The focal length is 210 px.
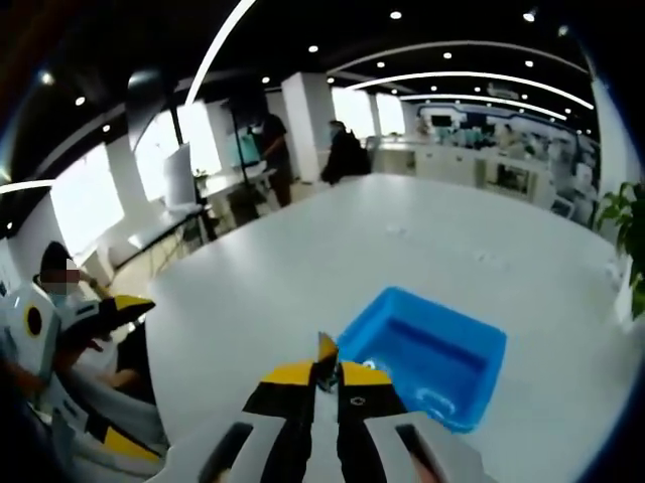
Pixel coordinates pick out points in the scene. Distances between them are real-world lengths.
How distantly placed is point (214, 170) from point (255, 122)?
268.7cm

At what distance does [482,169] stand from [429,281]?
2.625m

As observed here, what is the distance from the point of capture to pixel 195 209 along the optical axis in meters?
0.588

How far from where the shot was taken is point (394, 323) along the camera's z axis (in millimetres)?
269

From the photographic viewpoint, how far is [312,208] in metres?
0.721

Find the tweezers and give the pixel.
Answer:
[325, 350]

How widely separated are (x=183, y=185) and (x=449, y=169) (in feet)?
7.856

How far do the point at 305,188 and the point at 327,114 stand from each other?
144.1 centimetres

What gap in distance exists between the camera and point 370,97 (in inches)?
162.74

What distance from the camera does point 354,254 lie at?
0.444 metres

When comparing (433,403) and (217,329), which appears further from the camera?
(217,329)

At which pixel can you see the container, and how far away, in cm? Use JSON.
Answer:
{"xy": [427, 365], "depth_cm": 21.0}

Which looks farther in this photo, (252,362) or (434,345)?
(252,362)

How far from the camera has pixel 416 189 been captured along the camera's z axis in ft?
2.486

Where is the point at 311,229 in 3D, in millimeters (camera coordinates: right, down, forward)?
(-37, -70, 577)

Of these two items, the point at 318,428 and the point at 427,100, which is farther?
the point at 427,100

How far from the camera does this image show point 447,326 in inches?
8.57

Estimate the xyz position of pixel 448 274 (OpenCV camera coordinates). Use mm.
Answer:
(223, 33, 340)

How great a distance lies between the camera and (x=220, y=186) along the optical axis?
6.105 feet
